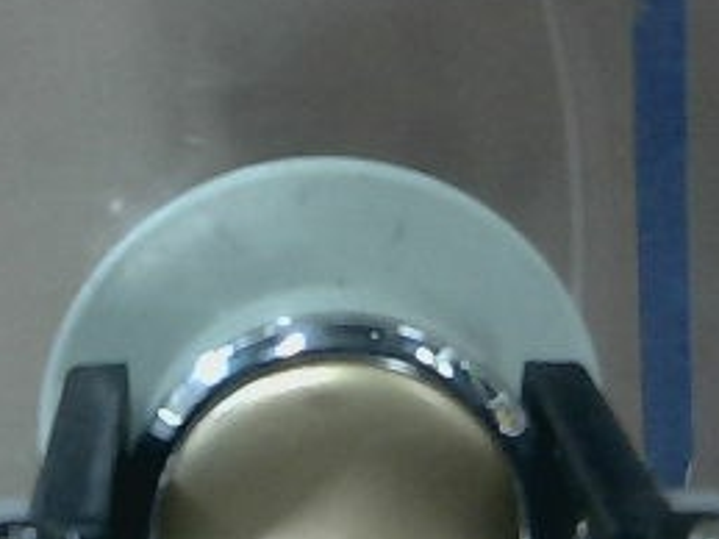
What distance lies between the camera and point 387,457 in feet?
0.457

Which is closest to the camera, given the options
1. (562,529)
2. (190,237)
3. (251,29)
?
(562,529)

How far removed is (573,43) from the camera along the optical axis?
261 mm

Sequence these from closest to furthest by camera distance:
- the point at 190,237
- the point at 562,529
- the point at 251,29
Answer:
the point at 562,529
the point at 190,237
the point at 251,29

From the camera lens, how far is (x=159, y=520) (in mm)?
140

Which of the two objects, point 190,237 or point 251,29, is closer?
point 190,237

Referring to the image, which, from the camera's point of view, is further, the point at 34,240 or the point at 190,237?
the point at 34,240

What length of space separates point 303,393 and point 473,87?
13.6cm

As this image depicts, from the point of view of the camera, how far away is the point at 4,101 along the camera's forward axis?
0.262m

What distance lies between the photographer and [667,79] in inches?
10.34

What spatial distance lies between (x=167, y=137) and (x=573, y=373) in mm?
135

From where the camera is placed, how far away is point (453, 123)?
0.263 meters

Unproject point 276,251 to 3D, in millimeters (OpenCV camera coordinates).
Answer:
(-10, -2, 158)

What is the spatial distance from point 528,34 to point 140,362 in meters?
0.132

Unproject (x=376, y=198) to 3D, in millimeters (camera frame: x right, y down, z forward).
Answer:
(2, -9, 162)

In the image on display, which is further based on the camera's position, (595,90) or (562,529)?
(595,90)

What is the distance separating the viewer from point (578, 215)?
26.7 cm

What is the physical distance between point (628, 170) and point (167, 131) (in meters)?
0.094

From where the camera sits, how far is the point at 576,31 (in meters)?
0.261

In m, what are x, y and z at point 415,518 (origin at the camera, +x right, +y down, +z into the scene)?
(0.006, 0.026, 0.140)

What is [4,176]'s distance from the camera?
266 millimetres

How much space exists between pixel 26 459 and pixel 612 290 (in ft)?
0.407
